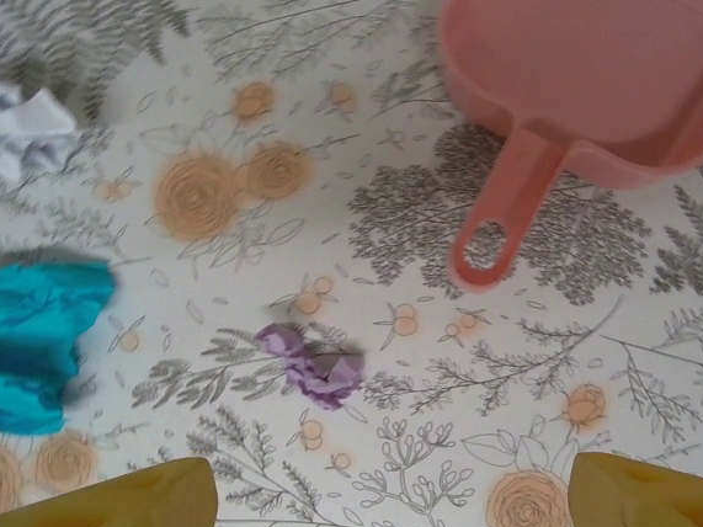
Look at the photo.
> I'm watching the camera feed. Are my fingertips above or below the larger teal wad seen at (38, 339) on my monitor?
Below
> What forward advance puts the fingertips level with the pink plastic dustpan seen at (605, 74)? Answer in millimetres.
Approximately 192 mm
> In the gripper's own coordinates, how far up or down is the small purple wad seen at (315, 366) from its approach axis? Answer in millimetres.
Down by 50 mm
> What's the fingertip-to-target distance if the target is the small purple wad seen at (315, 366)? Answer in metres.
Approximately 0.130 m
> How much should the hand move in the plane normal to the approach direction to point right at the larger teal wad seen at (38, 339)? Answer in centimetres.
Left by 16.2 cm; down by 4.0 cm
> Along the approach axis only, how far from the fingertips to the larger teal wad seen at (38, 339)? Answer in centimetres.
Approximately 12.3 cm
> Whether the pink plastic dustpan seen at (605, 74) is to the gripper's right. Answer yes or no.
Yes
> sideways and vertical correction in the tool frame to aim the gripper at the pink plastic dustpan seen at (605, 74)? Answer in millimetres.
Right by 109 mm; up by 71 mm
